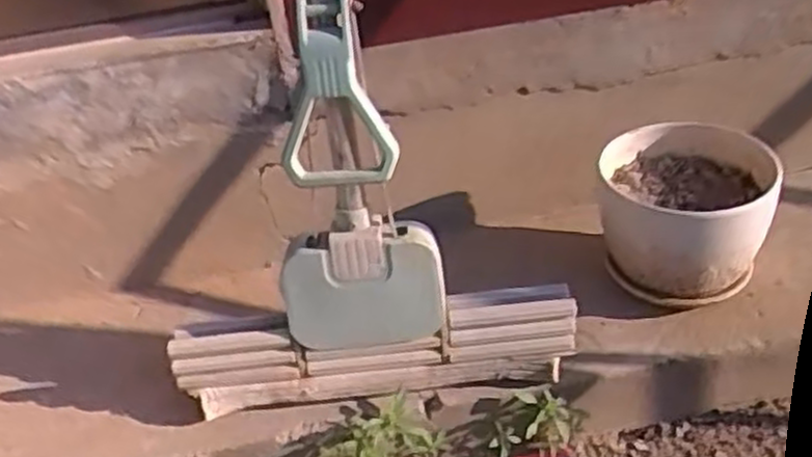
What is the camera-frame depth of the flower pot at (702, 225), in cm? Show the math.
Opposite edges: (599, 195), (780, 194)
Real size across the view ≈ 18.4 cm
Size in pixels = √((780 - 599)² + (195 - 194)²) = 181 px
Focal length ≈ 830 px
Distance = focal length × real size / size in pixels = 830 × 18.4 / 181 = 84.4 cm
